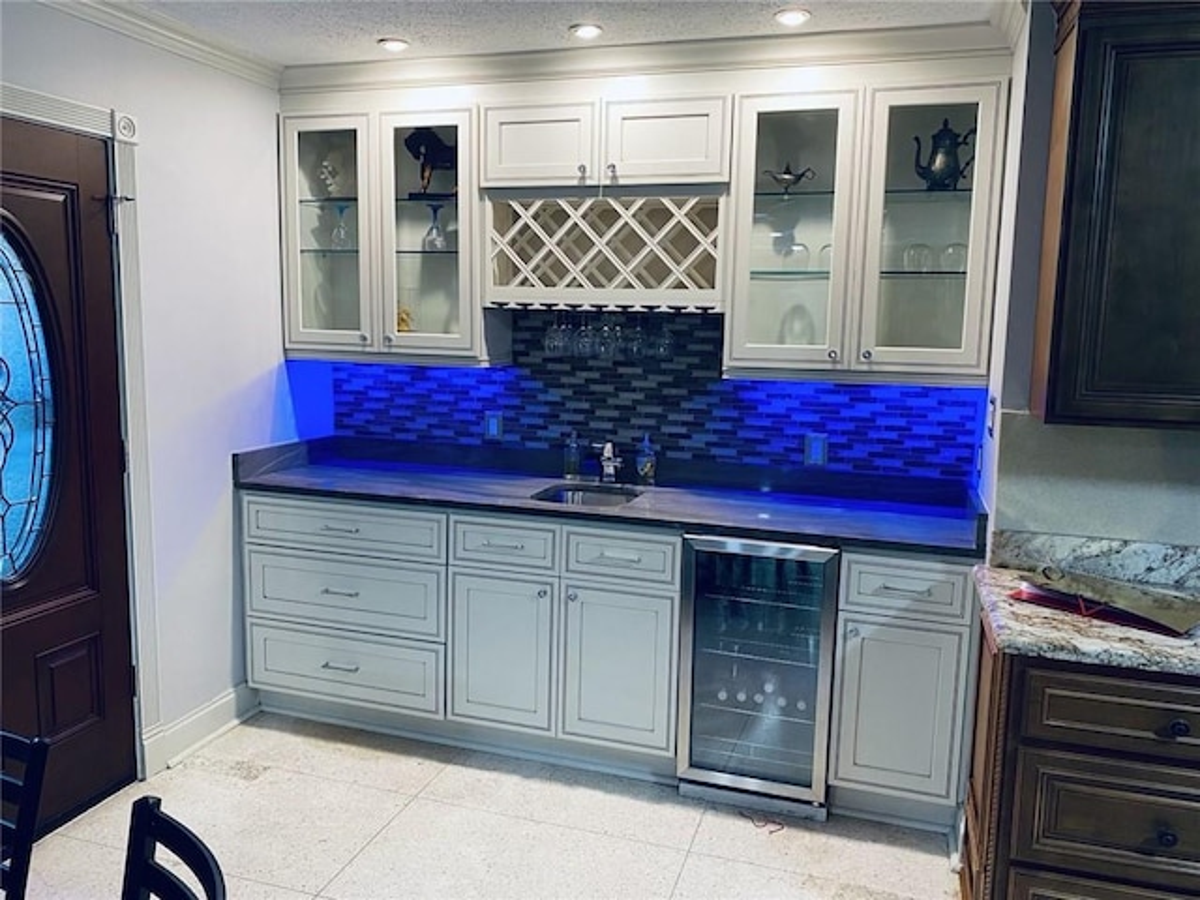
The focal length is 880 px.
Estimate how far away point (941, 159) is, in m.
2.812
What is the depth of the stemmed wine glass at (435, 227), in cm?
333.2
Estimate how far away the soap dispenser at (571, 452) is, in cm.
351.0
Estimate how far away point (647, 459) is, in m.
3.445
